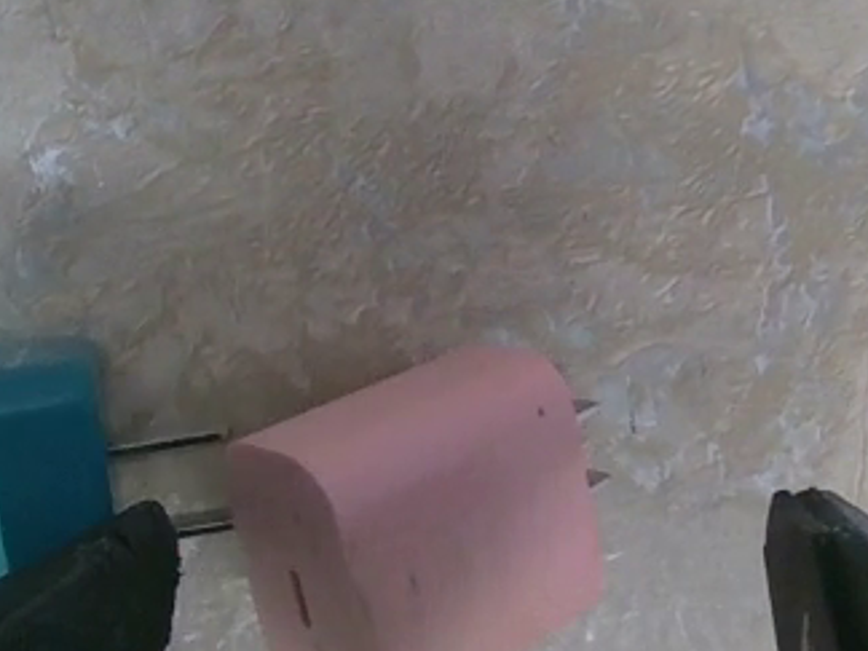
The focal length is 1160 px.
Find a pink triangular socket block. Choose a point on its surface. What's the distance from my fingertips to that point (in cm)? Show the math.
Where the fingertips would meet: pixel (488, 510), depth: about 14.8 cm
Pink triangular socket block: pixel (411, 496), depth: about 15.1 cm
Ahead = object depth - fingertip depth = 15.1 - 14.8 = 0.3 cm
Right of the fingertips: about -1.0 cm
Down from the fingertips: about -0.1 cm
Straight-line distance = sqrt(ahead^2 + right^2 + down^2) = sqrt(0.3^2 + (-1.0)^2 + (-0.1)^2) = 1.0 cm
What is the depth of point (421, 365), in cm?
17.0
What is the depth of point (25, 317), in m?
0.160
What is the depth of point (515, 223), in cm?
18.1
